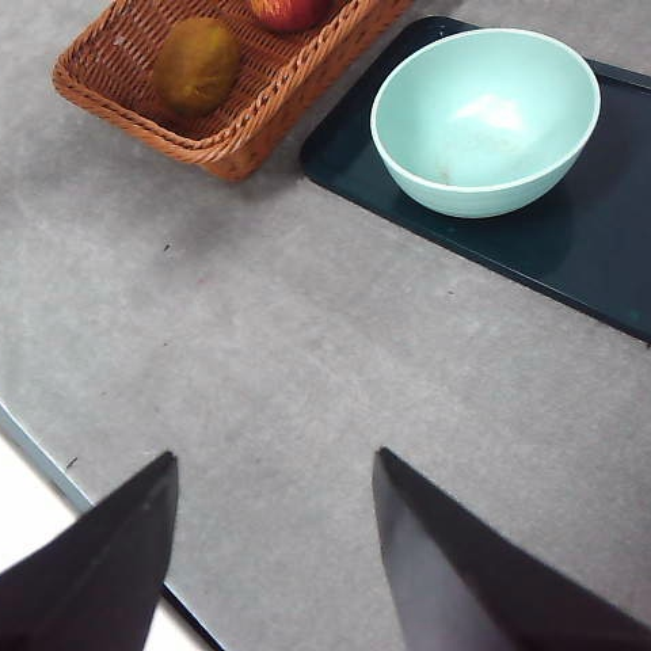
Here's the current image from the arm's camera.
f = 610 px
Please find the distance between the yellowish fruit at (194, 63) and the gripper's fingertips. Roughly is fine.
roughly 38 centimeters

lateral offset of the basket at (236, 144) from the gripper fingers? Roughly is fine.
left by 2 centimeters

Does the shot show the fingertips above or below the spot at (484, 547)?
above

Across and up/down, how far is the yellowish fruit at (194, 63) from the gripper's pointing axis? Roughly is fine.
left by 6 centimeters and up by 9 centimeters

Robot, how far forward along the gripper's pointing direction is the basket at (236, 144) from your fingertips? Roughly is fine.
roughly 29 centimeters

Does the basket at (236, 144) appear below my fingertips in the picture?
no

